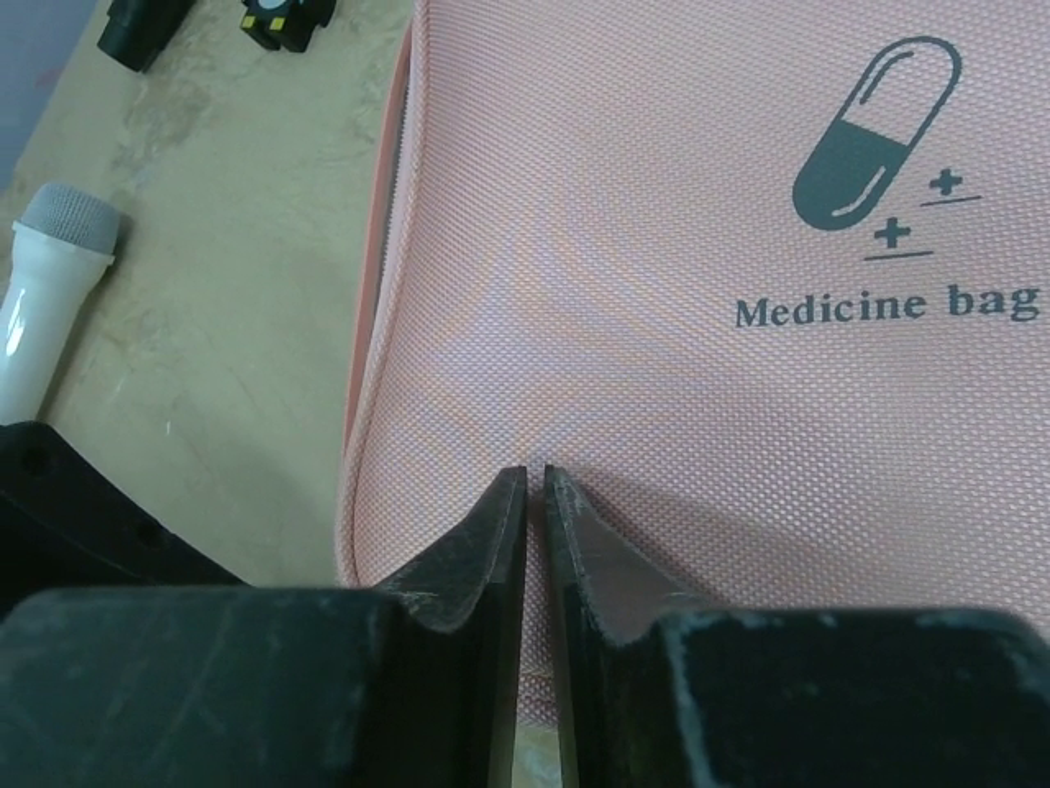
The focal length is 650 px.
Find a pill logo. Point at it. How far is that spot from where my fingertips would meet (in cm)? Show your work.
Where the fingertips would meet: pixel (532, 482), depth: about 14.9 cm
Pill logo: pixel (909, 81), depth: about 13.6 cm
Ahead = object depth - fingertip depth = 13.6 - 14.9 = -1.3 cm
Right of the fingertips: about 8.1 cm
Down from the fingertips: about -8.7 cm
Total distance = sqrt(ahead^2 + right^2 + down^2) = sqrt((-1.3)^2 + 8.1^2 + (-8.7)^2) = 12.0 cm
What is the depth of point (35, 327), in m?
0.365
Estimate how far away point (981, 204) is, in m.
0.128
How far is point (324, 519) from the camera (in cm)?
28.6
